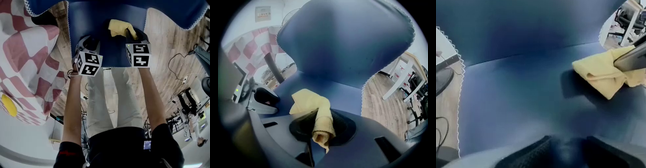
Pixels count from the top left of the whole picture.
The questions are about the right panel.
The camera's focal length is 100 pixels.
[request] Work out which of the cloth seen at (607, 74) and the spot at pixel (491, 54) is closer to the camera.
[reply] cloth seen at (607, 74)
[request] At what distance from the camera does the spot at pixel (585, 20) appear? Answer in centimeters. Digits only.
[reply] 21.4
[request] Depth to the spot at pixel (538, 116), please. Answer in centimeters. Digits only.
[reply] 12.0
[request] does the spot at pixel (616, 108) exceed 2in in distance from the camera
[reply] Yep
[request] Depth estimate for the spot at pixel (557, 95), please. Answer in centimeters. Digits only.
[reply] 14.1
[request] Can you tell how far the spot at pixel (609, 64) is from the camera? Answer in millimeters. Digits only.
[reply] 147
